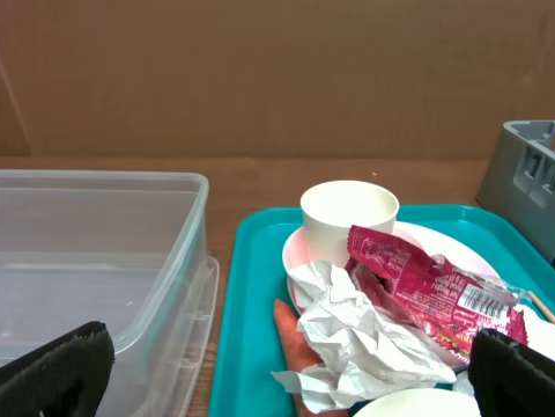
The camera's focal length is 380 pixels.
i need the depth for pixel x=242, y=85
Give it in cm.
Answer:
56.6 centimetres
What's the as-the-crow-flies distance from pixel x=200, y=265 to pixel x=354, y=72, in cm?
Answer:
36.7 centimetres
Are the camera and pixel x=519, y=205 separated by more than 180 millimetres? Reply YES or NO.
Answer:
YES
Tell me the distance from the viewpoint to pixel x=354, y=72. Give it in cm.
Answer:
54.5 centimetres
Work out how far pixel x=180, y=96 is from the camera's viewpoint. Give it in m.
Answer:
0.580 metres
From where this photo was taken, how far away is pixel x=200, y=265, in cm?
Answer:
35.1 centimetres
